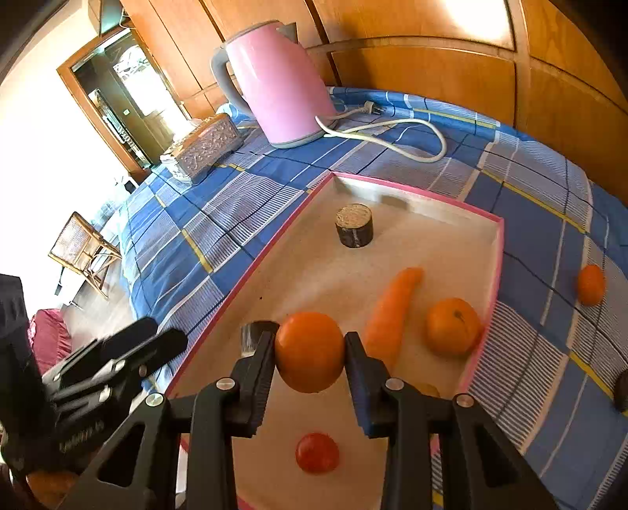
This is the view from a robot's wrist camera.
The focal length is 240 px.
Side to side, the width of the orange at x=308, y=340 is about 3.1cm.
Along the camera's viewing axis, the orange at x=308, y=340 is 10.2cm out.
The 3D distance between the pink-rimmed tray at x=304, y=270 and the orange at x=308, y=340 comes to 13.0cm.
